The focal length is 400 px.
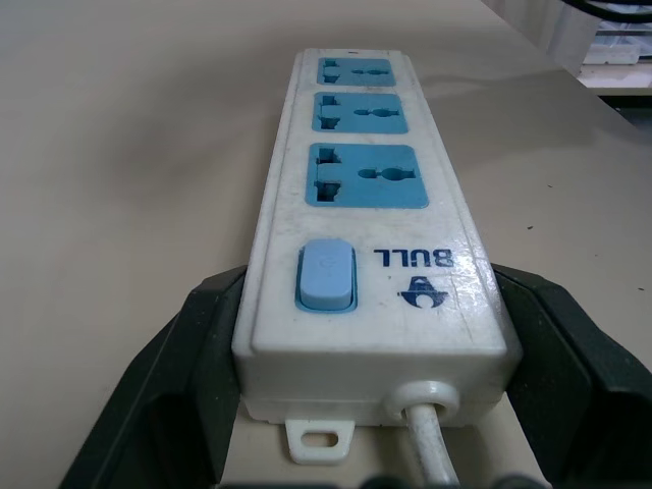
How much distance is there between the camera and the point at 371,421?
9.3 cm

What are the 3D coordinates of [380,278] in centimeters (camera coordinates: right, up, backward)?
(1.2, -0.7, -8.8)

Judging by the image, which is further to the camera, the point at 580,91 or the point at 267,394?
the point at 580,91

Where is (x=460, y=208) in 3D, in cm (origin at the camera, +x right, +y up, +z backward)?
(3.6, 1.0, -10.7)

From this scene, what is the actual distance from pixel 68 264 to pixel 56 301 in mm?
15

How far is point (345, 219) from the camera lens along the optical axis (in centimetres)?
10.2

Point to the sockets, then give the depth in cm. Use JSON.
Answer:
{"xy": [367, 176], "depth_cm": 12.1}

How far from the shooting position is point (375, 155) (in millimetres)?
125

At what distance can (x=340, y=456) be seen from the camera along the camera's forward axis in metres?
0.090

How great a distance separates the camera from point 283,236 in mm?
98

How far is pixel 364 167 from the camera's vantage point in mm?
120

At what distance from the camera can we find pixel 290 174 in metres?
0.119

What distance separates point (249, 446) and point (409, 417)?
0.038 meters

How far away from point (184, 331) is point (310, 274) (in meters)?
0.027

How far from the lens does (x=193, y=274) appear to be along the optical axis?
0.129 metres

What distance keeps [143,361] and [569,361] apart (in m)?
0.070

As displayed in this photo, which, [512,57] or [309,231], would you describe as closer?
[309,231]

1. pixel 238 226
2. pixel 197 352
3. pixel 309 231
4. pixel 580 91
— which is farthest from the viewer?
pixel 580 91
